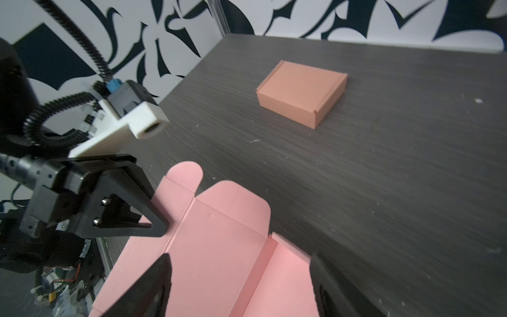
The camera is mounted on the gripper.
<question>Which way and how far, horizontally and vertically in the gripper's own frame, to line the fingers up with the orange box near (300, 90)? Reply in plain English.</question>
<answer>The alignment correction needed for the orange box near (300, 90) in the tool frame is 0.121 m right and 0.044 m up.</answer>
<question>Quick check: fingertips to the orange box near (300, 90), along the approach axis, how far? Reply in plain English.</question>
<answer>That'd be 0.314 m.</answer>
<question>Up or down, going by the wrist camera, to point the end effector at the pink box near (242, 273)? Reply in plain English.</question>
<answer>It has to go down to point at the pink box near (242, 273).</answer>
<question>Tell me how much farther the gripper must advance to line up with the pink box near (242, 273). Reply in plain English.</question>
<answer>Close to 0.063 m.</answer>
